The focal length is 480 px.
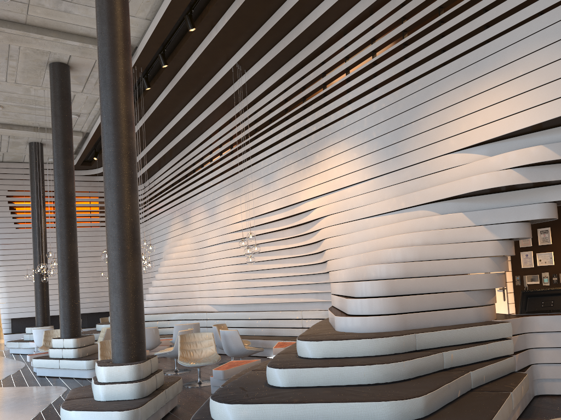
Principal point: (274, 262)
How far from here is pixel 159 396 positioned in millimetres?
5259

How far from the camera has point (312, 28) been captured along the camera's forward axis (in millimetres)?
7520

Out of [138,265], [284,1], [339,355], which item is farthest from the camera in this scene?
[284,1]

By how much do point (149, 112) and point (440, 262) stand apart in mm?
8778

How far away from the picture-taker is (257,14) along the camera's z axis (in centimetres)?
768

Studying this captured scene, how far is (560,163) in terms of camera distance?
5.01m

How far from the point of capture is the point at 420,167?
20.0ft

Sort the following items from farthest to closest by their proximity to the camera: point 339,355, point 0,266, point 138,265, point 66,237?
1. point 0,266
2. point 66,237
3. point 138,265
4. point 339,355

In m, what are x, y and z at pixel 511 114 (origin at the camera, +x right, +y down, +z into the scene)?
(2.45, -1.53, 5.01)

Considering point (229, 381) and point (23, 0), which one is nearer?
point (229, 381)

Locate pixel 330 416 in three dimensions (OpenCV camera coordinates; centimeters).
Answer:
(42, 116, 362)

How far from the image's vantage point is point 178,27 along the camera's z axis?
8424 millimetres

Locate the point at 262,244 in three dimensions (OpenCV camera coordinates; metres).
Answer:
(-0.25, -0.36, 10.01)

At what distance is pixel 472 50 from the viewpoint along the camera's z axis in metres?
5.48

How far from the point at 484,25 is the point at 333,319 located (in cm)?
364

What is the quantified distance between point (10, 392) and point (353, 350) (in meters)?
6.07

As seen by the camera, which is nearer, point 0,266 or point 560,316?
point 560,316

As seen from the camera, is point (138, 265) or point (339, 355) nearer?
point (339, 355)

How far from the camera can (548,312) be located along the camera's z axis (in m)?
6.00

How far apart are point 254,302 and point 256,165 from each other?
2957mm

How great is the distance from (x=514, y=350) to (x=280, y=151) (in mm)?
5492

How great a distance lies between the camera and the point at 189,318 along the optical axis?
12.0m

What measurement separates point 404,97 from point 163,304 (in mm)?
8632
